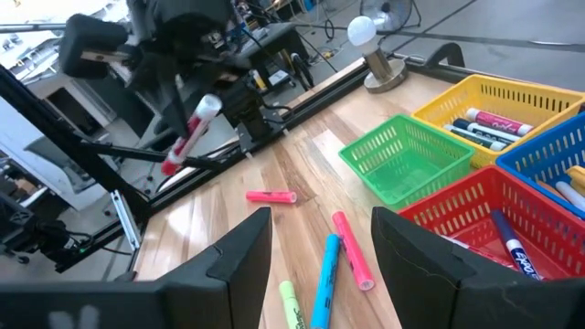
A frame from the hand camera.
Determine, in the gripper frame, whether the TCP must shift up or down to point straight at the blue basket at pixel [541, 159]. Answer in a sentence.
You'd move down.
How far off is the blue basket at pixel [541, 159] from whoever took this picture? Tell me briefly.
Roughly 294 millimeters from the viewpoint.
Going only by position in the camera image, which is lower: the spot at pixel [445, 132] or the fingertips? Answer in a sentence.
The fingertips are lower in the camera image.
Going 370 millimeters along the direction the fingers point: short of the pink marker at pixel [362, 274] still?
No.
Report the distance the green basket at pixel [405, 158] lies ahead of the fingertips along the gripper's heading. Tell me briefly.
327 millimeters or so.
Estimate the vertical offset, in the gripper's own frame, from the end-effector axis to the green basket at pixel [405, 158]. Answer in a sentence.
Shift 91 millimeters down.
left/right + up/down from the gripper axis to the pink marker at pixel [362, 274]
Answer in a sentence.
Move 63 millimeters right and 166 millimeters down.
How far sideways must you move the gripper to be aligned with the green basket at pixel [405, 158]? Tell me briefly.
157 millimeters right, more or less.
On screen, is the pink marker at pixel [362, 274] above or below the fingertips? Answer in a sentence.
In the camera image, the pink marker at pixel [362, 274] is below the fingertips.
